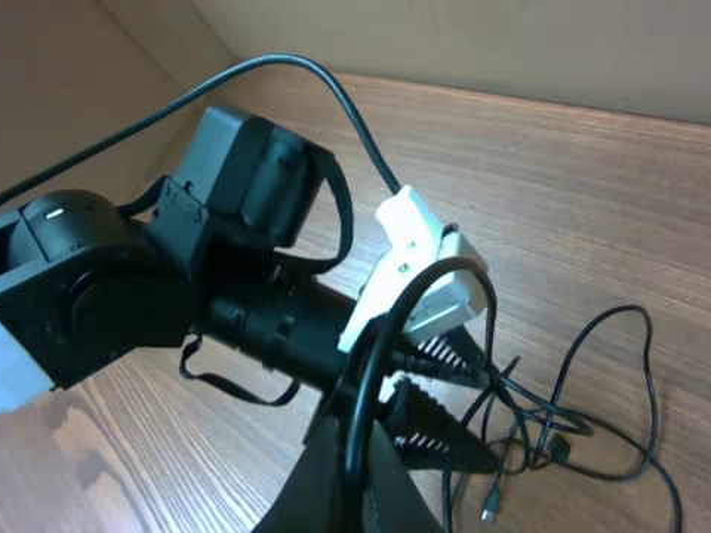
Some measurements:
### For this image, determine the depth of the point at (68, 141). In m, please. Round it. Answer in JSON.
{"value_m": 0.72}

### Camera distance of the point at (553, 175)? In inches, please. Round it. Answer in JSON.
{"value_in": 19}

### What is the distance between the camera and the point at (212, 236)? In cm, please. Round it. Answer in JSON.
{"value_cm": 23}

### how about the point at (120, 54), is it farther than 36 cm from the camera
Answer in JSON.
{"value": true}

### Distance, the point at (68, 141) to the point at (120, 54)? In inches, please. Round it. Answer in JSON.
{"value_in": 6}

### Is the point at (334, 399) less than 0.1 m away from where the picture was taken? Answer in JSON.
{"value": false}

